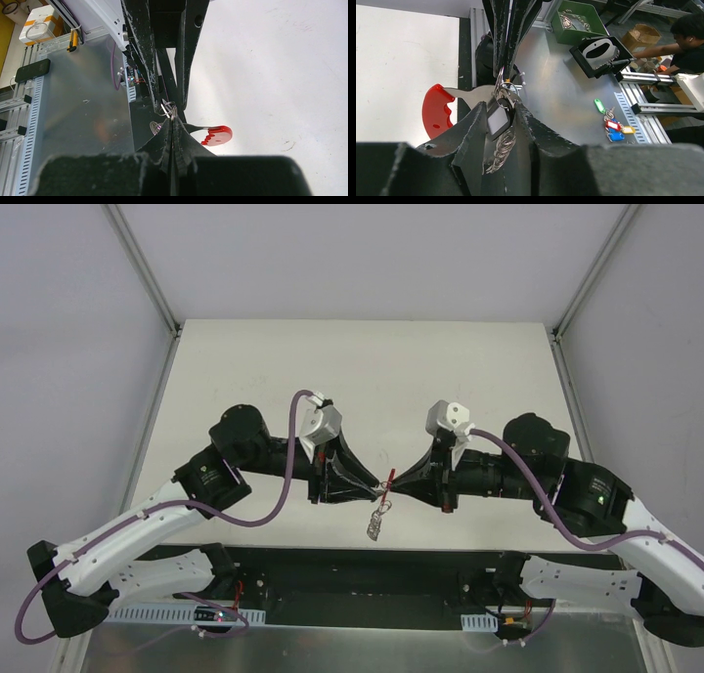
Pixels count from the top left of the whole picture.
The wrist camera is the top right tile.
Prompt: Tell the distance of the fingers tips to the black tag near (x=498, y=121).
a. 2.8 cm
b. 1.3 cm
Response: b

